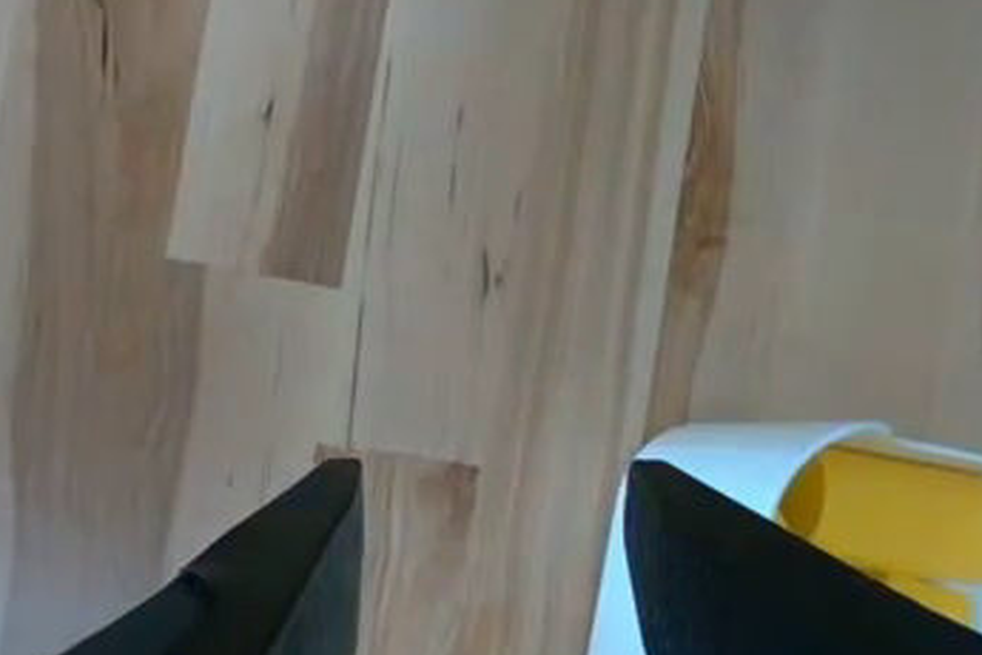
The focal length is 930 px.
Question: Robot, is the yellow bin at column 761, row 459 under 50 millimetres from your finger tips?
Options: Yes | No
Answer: No

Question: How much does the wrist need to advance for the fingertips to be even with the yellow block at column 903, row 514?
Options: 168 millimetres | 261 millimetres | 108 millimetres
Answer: 108 millimetres

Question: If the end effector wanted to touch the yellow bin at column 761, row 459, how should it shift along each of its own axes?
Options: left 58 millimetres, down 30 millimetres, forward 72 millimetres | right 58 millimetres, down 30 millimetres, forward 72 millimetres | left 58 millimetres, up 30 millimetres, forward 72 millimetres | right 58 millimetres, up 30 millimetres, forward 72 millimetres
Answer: right 58 millimetres, down 30 millimetres, forward 72 millimetres

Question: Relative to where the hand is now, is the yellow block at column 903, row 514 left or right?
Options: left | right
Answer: right

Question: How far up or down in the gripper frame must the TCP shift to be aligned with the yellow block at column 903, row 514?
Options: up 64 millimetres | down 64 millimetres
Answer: down 64 millimetres

